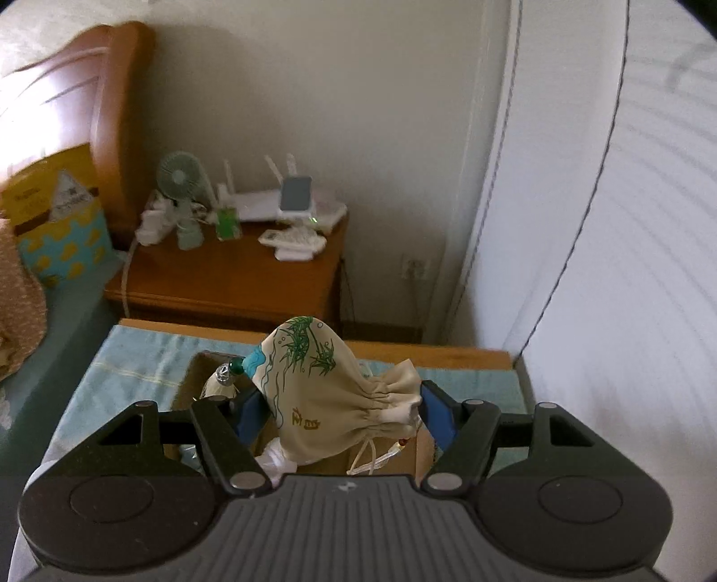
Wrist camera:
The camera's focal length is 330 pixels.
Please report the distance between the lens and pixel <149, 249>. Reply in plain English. Pixel <149, 249> is at a depth of 67.5 cm.
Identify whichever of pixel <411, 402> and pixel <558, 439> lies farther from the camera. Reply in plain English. Of pixel <411, 402> and pixel <558, 439>, the one with the larger depth is pixel <411, 402>.
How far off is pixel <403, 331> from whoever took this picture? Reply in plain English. The z-distance from the camera to pixel <403, 331> is 111.9 cm.
